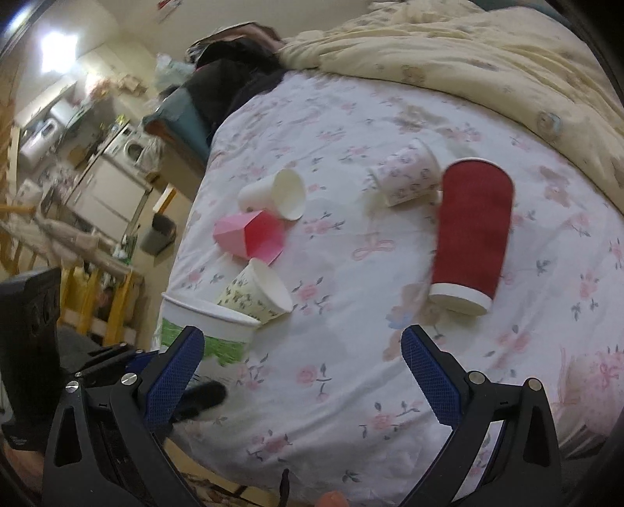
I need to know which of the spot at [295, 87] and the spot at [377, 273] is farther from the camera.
the spot at [295, 87]

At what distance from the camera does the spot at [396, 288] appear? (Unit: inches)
~9.0 inches

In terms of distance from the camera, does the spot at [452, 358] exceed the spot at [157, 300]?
no

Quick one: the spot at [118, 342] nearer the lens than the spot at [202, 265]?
no

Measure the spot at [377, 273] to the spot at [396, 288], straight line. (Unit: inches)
~1.1 inches

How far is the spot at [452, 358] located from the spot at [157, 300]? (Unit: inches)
~59.8 inches

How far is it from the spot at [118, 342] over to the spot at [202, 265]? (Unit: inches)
~49.0 inches

